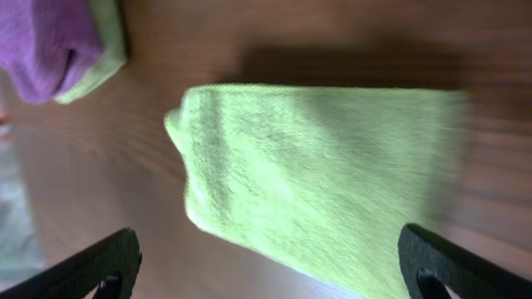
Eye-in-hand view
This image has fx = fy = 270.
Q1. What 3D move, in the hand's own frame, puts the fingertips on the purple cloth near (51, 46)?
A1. left: 19.7 centimeters; up: 5.5 centimeters; forward: 18.9 centimeters

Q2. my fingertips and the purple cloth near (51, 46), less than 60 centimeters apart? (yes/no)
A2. yes

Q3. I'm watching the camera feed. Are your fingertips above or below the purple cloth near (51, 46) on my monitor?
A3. below

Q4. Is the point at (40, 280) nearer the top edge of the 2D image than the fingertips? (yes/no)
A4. no

